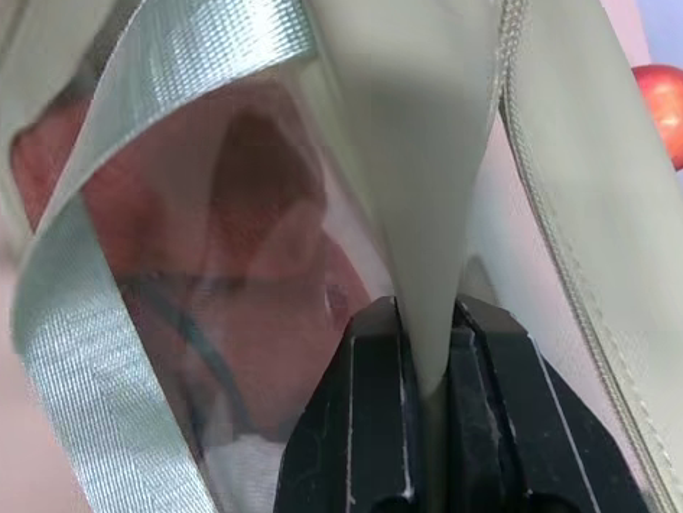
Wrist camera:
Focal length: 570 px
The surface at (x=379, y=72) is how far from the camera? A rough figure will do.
69 mm
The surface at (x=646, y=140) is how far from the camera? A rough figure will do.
106 mm
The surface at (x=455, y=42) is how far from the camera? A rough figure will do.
76 mm
